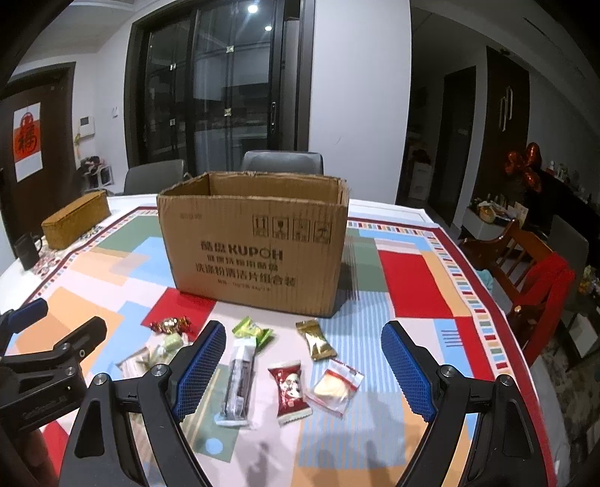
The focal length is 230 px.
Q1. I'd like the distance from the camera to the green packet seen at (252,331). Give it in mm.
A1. Depth: 256 mm.

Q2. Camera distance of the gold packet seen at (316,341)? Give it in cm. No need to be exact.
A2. It's about 25 cm away.

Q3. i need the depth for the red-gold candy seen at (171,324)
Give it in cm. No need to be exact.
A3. 25 cm from the camera.

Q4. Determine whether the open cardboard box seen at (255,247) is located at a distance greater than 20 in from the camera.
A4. no

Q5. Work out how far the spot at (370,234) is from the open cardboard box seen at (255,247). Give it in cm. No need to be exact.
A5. I'd say 33 cm.

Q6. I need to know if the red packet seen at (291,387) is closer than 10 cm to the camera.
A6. no

